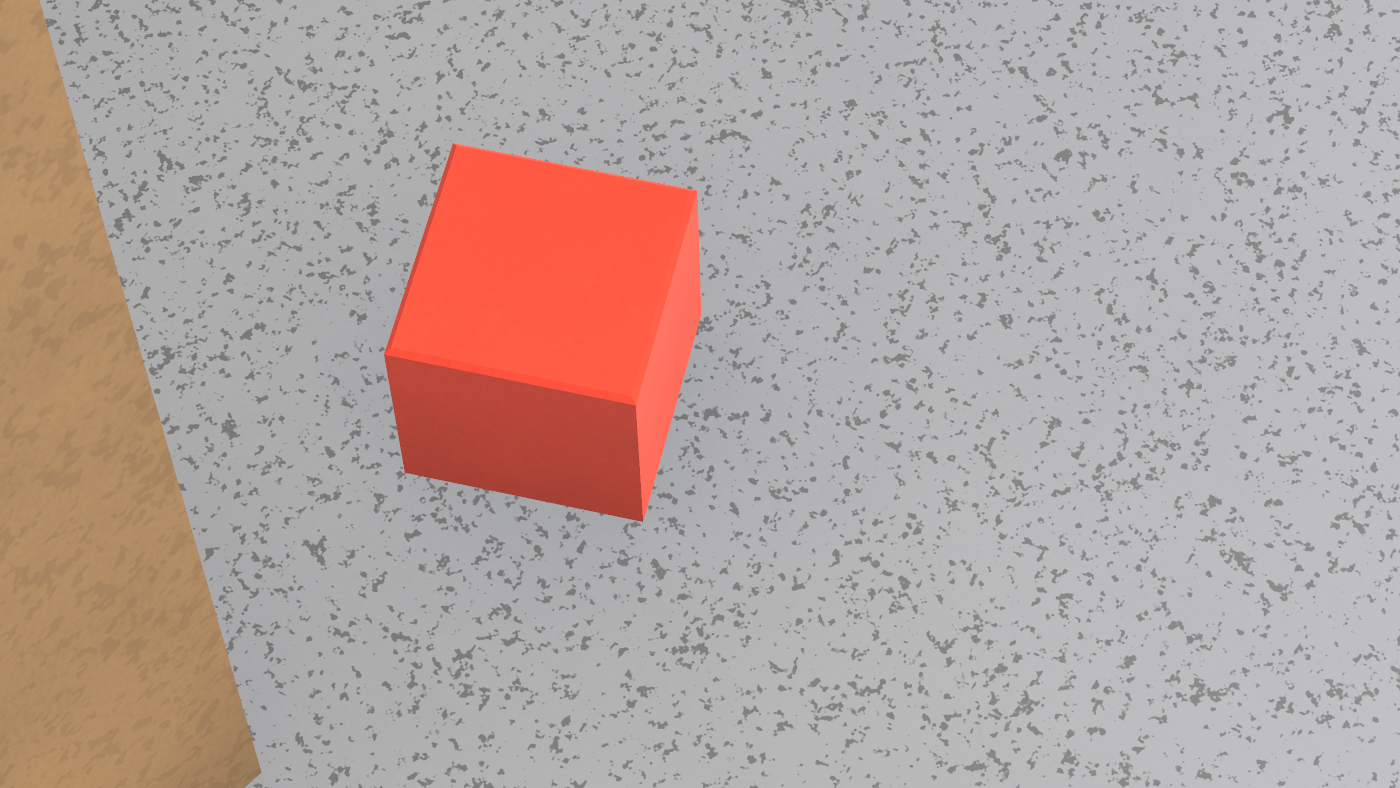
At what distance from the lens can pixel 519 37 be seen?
53.9cm

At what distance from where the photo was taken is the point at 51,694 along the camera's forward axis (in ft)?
1.390

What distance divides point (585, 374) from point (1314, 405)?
103mm

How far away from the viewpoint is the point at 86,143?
0.531 meters

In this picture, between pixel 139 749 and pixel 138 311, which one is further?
pixel 138 311

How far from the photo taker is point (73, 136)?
354 millimetres

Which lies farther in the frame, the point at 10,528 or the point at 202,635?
the point at 202,635

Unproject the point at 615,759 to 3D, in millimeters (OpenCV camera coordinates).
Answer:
(-11, 47, 483)

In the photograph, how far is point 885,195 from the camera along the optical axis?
52.5 centimetres

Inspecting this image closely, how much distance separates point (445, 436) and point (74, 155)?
14.0 cm

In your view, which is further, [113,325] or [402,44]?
[402,44]

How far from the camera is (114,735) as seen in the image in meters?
0.443

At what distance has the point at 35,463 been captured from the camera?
1.272ft

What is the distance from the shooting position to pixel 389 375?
480mm

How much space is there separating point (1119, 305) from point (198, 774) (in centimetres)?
14.2

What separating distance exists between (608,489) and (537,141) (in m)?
0.062

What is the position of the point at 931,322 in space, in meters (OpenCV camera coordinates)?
(0.032, -0.010, 0.514)
